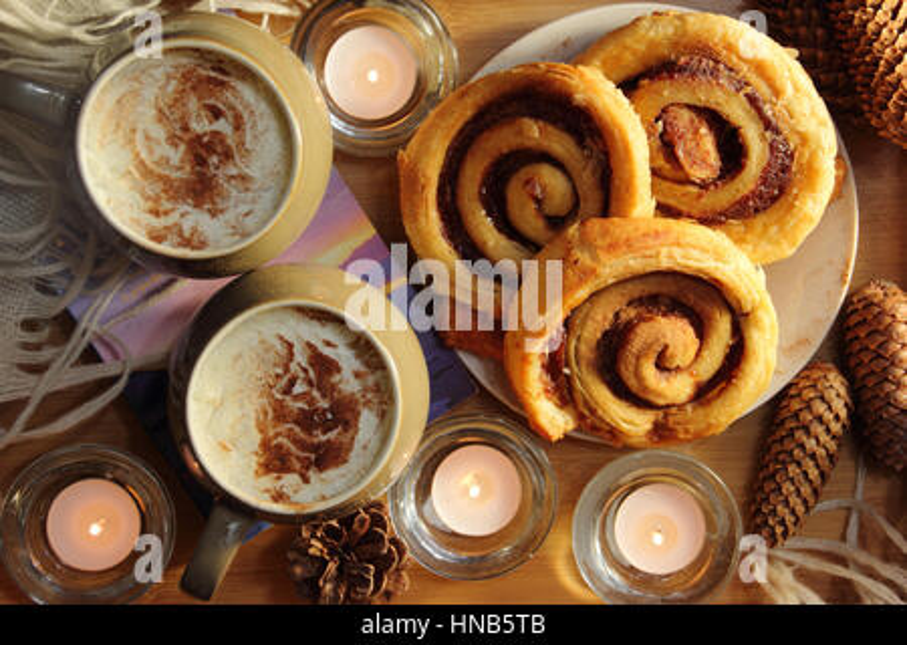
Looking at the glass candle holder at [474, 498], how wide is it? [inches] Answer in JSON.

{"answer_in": 2.8}

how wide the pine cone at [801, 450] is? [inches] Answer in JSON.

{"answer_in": 1.1}

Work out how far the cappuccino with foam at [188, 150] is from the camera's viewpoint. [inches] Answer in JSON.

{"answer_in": 18.9}

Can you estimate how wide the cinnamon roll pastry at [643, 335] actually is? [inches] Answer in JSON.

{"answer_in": 4.3}

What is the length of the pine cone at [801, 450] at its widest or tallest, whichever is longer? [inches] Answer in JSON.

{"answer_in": 3.1}

